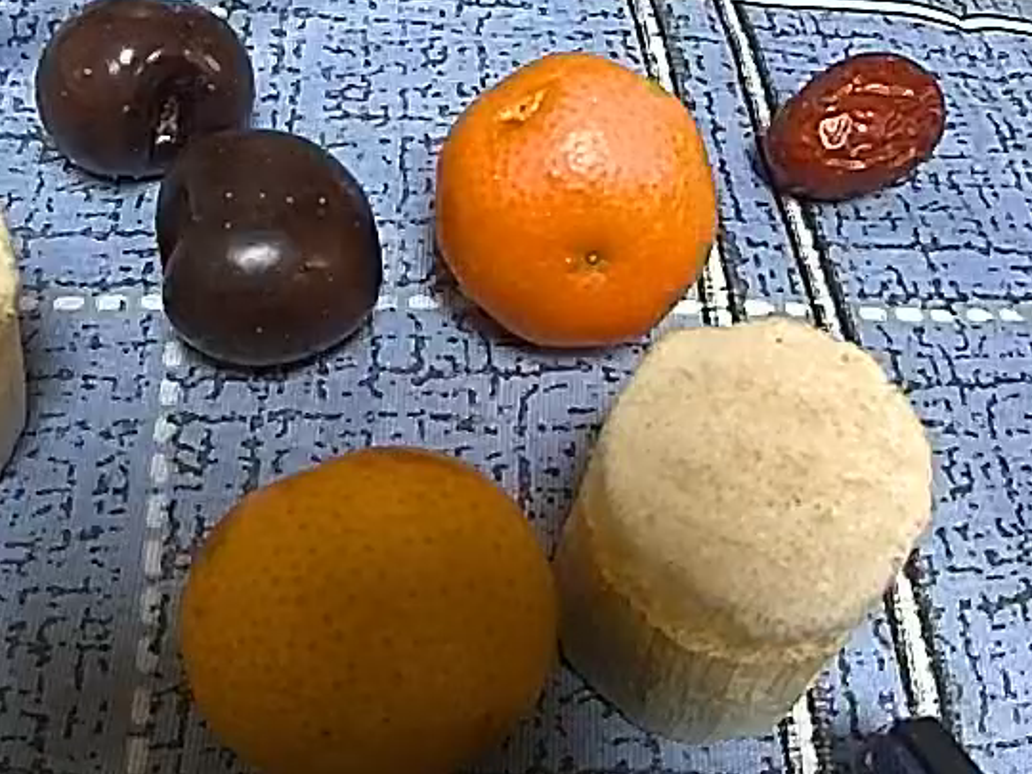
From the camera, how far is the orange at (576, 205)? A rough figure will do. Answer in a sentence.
Measured from the camera, the orange at (576, 205) is 0.12 m away.
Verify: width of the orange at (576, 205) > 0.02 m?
yes
